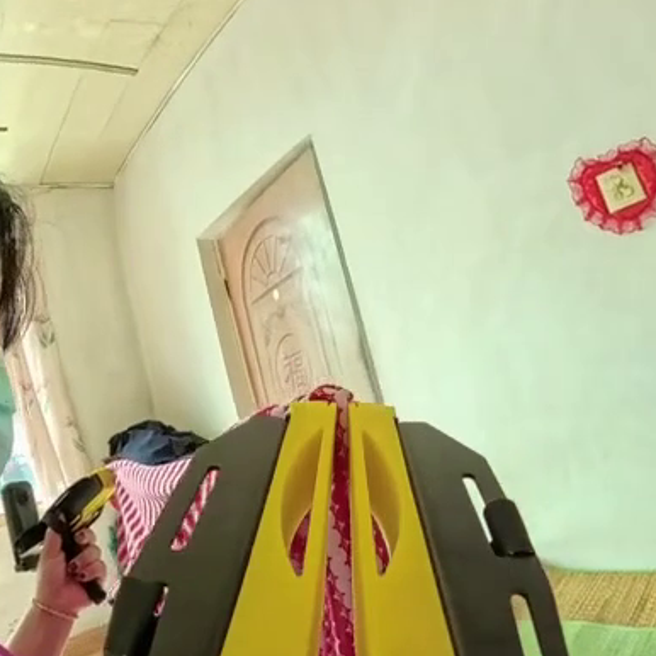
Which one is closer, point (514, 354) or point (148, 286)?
point (514, 354)

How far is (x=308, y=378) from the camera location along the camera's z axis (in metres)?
2.629

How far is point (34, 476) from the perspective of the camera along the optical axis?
313.0cm

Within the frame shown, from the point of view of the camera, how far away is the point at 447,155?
1.870 m

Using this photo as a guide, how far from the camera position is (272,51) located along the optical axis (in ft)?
8.397

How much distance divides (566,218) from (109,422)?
3.636 metres

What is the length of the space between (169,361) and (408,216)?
8.039 feet

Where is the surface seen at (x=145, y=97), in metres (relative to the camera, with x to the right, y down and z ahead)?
(-1.379, -1.812, 3.330)

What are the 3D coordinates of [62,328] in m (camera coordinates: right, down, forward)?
(-2.261, -0.064, 3.686)

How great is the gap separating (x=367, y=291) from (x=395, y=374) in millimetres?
412

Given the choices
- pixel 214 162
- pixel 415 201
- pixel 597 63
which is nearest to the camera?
pixel 597 63

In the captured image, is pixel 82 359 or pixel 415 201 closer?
pixel 415 201

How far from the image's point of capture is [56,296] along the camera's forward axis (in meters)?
3.736

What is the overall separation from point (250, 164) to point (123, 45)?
4.127 ft

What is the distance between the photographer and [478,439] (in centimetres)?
183.6

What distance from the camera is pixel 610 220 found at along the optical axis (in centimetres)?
143.4

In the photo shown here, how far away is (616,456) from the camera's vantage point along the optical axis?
1.434m

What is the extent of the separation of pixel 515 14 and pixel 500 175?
2.205 feet

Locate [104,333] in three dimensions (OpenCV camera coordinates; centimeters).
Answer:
(-197.3, -0.1, 393.4)

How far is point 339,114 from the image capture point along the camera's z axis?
225.9 centimetres

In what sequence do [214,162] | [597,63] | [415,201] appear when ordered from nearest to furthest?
1. [597,63]
2. [415,201]
3. [214,162]

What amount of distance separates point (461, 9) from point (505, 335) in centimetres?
137.8

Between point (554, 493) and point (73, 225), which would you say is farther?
point (73, 225)
